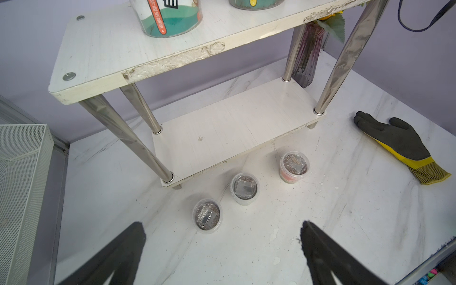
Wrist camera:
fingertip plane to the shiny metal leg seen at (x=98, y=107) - 12.7 cm.
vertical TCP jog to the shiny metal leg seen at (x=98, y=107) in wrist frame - 3.4 cm up.
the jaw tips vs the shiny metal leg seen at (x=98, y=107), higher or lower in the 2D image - Lower.
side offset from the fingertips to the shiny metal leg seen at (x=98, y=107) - 15.1 cm left.
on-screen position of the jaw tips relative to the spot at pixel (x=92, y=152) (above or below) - Below.
